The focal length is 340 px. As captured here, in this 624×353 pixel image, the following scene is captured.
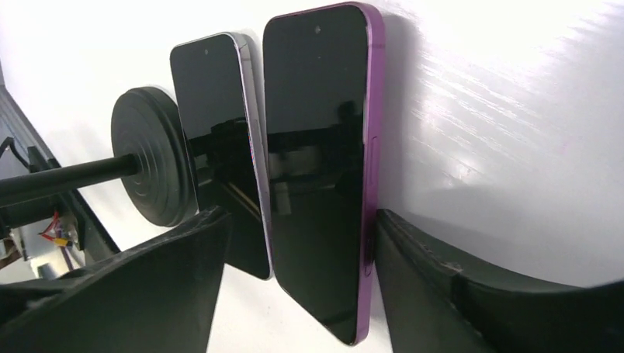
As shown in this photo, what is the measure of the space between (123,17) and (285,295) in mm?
241

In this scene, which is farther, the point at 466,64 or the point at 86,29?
the point at 86,29

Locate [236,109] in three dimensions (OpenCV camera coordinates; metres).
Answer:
(-0.042, -0.037, 0.184)

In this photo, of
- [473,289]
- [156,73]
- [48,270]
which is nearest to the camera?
[473,289]

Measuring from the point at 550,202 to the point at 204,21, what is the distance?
195 millimetres

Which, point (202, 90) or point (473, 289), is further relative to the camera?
point (202, 90)

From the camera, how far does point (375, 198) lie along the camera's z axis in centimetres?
13.9

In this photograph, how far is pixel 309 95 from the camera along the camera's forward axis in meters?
0.142

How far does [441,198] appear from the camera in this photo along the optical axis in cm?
13.5

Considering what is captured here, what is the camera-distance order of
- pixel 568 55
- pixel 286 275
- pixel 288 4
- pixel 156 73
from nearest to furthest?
pixel 568 55 < pixel 288 4 < pixel 286 275 < pixel 156 73

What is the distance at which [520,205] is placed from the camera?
118 mm

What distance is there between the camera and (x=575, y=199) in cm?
10.8

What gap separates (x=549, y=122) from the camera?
0.107m

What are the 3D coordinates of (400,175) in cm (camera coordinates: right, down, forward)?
(3.7, 0.0, 14.4)

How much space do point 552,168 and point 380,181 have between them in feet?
0.206

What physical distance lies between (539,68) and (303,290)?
14.1 cm

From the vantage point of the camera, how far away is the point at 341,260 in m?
0.150

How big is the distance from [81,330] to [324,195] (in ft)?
0.347

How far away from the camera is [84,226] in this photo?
0.458 m

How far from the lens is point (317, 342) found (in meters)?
0.207

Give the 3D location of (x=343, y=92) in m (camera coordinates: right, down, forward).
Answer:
(0.012, -0.033, 0.130)

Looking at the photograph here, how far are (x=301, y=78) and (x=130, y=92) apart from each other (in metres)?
0.168

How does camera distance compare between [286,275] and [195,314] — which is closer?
[195,314]
